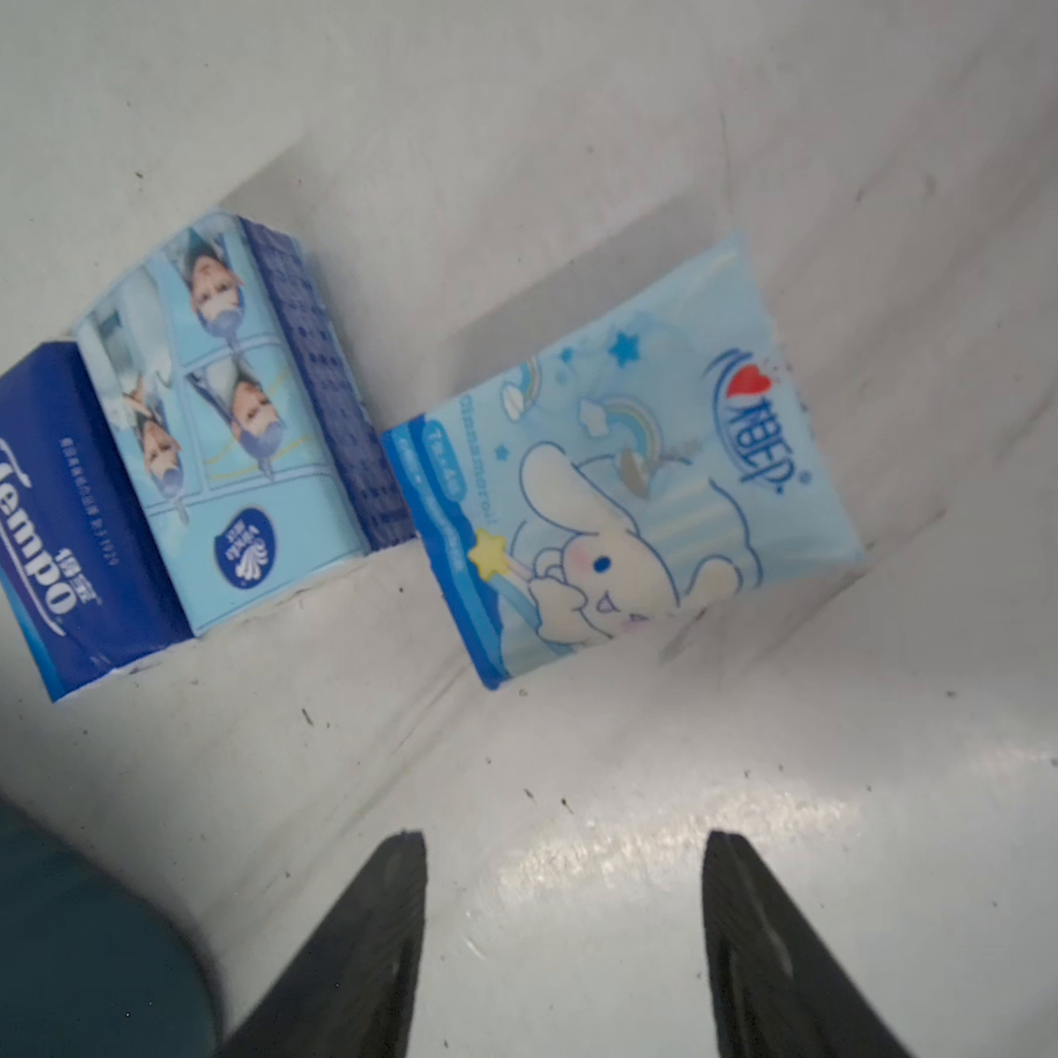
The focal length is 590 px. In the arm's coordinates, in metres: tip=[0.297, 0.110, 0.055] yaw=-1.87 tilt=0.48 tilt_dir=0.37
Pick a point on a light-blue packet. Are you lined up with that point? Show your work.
Light-blue packet: pixel (619, 490)
Where the gripper would land: (623, 746)
Error right in the picture ≈ 0.005 m
Error up in the picture ≈ 0.056 m
Picture right, in the arm's axes = (cos(yaw), sin(yaw)) = (cos(-1.87), sin(-1.87)) = (-0.295, -0.956)
Picture up, in the arm's axes = (-sin(yaw), cos(yaw)) = (0.956, -0.295)
Move = error right × picture right + error up × picture up = 0.005 × (-0.295, -0.956) + 0.056 × (0.956, -0.295) = (0.052, -0.021) m
New position = tip + move = (0.297, 0.110) + (0.052, -0.021) = (0.349, 0.089) m
Distance to move = √(0.052² + (-0.021)²) = 0.056 m
Lined up (within 0.02 m)? 0.056 ≥ 0.02, so no
